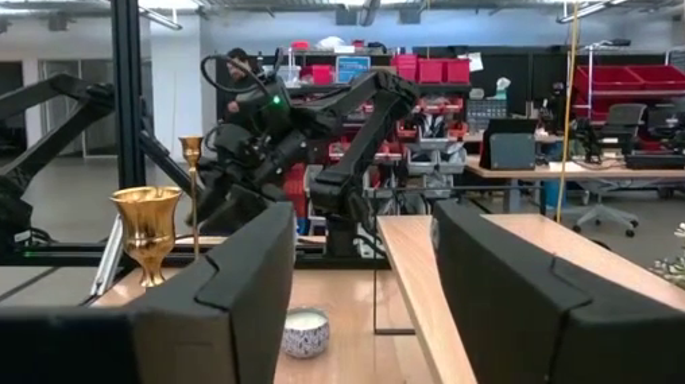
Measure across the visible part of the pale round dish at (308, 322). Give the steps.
Real size ≈ 5.8 cm
Edges: (306, 307), (306, 357)
Apparent size = 357 - 307 = 50 px
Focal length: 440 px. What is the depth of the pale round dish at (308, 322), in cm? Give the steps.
Distance = focal length × real size / apparent size = 440 × 5.8 / 50 = 51.0 cm
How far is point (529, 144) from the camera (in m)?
2.273
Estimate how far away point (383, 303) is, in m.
0.614
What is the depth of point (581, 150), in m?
2.628
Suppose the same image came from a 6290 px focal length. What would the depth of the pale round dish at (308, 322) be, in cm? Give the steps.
Distance = focal length × real size / apparent size = 6290 × 5.8 / 50 = 729.6 cm
